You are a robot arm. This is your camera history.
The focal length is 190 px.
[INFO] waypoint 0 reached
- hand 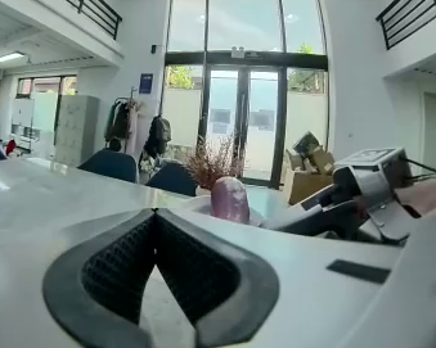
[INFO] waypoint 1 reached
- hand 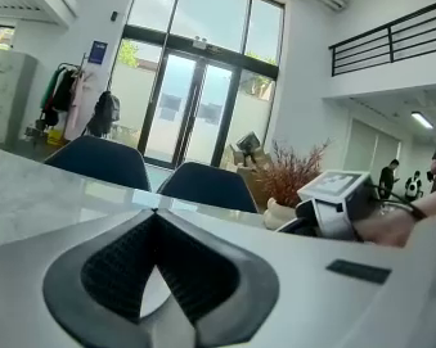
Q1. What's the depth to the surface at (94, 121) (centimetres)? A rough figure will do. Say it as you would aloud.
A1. Two hundred forty-eight centimetres.

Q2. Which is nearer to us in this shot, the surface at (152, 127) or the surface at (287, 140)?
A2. The surface at (152, 127).

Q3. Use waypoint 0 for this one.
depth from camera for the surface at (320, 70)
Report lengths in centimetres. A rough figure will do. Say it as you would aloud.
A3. Three hundred sixty-seven centimetres.

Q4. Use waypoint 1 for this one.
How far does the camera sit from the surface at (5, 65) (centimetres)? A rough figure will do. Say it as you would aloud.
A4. One hundred sixty-two centimetres.

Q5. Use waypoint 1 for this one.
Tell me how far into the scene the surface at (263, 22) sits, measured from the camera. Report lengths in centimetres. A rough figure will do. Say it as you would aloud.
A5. Three hundred seventy-three centimetres.

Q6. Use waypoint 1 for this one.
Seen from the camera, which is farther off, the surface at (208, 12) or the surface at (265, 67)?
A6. The surface at (265, 67).

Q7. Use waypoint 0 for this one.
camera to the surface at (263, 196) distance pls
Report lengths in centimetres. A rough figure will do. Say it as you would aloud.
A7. Three hundred sixty centimetres.

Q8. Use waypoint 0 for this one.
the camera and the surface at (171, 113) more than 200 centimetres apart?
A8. Yep.

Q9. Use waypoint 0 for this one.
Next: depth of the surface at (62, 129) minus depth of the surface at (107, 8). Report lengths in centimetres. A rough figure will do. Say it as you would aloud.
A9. Seventy-two centimetres.

